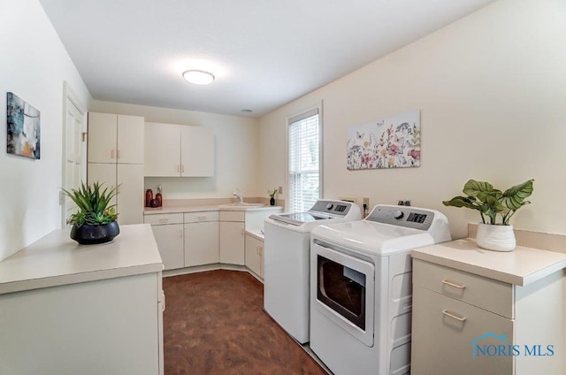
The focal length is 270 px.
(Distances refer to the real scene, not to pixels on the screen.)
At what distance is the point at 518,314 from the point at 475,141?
1.05 meters

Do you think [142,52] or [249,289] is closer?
[142,52]

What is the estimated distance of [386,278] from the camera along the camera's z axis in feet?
4.93

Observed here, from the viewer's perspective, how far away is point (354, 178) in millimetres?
2695

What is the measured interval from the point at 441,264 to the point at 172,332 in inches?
85.2

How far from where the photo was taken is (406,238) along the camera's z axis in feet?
5.26

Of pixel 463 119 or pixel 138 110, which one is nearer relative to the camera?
pixel 463 119

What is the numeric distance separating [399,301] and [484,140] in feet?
3.70

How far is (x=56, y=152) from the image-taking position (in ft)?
6.68

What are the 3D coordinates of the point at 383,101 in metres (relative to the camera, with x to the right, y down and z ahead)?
(0.87, -0.75, 2.38)

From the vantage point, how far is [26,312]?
986 mm

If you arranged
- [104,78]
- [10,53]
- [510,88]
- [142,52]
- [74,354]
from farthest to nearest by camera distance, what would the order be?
[104,78], [142,52], [510,88], [10,53], [74,354]

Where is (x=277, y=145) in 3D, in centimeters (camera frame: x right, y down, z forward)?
(-9, -63, 414)

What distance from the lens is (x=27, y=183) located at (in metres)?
1.55

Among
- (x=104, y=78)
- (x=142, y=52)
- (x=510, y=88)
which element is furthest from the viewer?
(x=104, y=78)

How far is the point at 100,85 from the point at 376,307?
3.49 meters

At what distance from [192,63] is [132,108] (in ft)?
6.15

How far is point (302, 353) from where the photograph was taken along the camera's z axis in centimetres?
207

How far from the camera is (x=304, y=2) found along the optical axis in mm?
1648

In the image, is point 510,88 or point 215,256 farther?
point 215,256

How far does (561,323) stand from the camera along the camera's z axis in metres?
1.39

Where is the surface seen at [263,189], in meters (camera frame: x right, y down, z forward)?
(-0.33, 0.04, 4.60)

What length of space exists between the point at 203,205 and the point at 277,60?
263 cm
